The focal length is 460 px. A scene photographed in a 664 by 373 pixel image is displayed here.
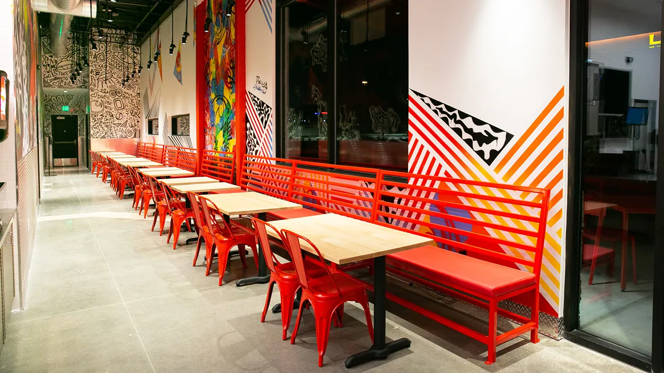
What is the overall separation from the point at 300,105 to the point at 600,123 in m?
5.04

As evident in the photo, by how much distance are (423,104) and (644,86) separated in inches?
77.9

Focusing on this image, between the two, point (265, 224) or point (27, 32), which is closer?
point (265, 224)

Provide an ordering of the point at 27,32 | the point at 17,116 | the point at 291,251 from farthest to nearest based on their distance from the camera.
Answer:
the point at 27,32 → the point at 17,116 → the point at 291,251

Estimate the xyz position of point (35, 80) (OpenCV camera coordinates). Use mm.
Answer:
(-5980, -2140, 9242)

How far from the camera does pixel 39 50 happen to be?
46.4 ft

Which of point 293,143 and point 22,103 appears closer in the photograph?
point 22,103

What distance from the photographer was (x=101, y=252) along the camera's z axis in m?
5.96

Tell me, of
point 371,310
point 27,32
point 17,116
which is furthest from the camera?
point 27,32

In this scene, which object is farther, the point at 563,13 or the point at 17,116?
the point at 17,116

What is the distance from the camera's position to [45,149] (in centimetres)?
1792

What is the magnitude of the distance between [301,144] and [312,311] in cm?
408

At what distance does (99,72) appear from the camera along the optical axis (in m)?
17.9

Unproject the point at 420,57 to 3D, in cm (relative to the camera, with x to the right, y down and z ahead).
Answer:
(90, -131, 466)

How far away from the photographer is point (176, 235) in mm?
6023

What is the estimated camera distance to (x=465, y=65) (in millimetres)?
4160

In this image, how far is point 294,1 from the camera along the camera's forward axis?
24.1 ft

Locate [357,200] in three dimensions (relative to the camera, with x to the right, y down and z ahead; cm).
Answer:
(30, 17, 544)

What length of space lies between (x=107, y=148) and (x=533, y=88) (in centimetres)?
1823

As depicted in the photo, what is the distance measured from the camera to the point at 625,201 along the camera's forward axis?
3209 millimetres

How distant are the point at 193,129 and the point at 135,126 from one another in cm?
843

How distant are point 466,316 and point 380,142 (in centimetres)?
256

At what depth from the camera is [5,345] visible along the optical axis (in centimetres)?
331
